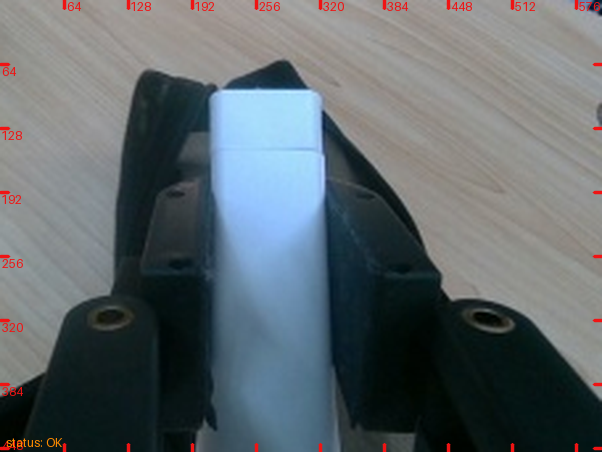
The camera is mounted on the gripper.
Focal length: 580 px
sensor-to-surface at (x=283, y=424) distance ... 9.1 cm.
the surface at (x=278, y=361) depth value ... 9.3 cm.
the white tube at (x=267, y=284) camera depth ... 9.6 cm.
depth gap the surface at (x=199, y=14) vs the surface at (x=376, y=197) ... 21.6 cm.
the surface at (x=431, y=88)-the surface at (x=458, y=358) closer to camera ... The surface at (x=458, y=358).
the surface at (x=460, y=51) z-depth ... 35.6 cm.
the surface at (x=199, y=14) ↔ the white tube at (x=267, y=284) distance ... 26.3 cm.
